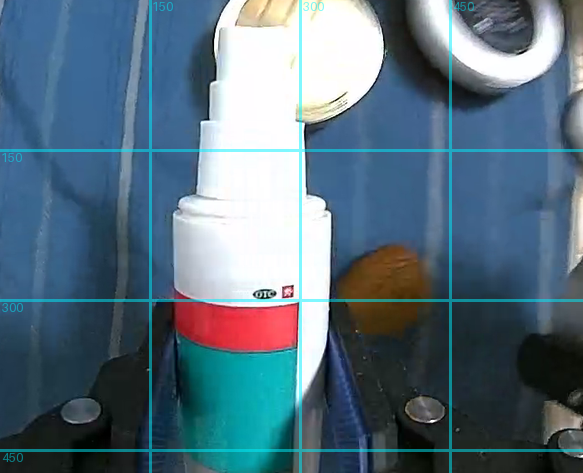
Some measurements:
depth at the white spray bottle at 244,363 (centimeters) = 10
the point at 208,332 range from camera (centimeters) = 10
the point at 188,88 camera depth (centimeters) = 22
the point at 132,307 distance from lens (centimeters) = 22
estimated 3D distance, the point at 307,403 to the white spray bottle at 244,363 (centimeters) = 2
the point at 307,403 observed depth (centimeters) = 11
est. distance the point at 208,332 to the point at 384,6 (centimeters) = 19
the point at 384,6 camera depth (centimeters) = 23
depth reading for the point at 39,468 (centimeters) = 6
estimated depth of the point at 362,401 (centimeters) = 9
